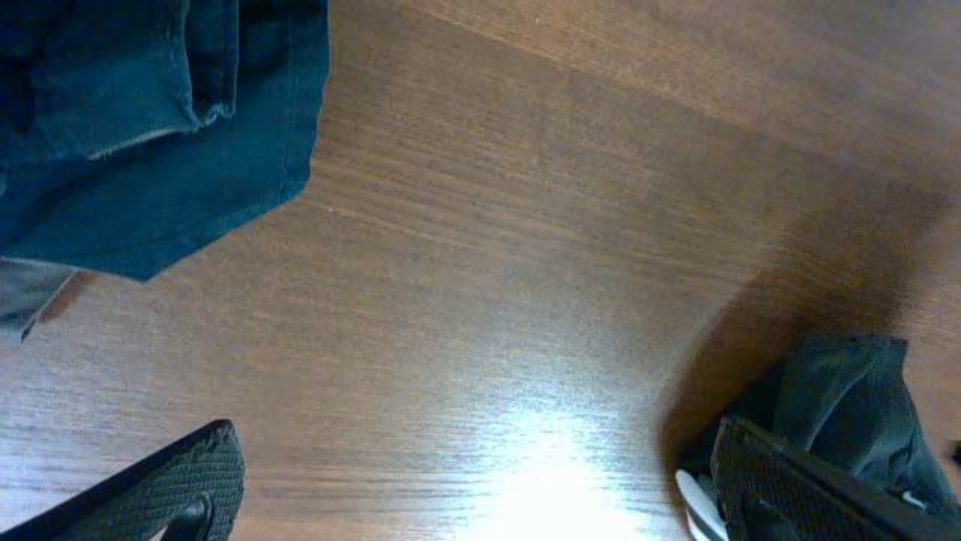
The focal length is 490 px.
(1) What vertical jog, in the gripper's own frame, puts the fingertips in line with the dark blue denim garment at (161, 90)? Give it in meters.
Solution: up: 0.060m
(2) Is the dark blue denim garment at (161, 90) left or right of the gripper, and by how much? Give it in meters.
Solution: left: 0.077m
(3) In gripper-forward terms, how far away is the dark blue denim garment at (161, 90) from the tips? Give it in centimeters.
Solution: 5.4cm
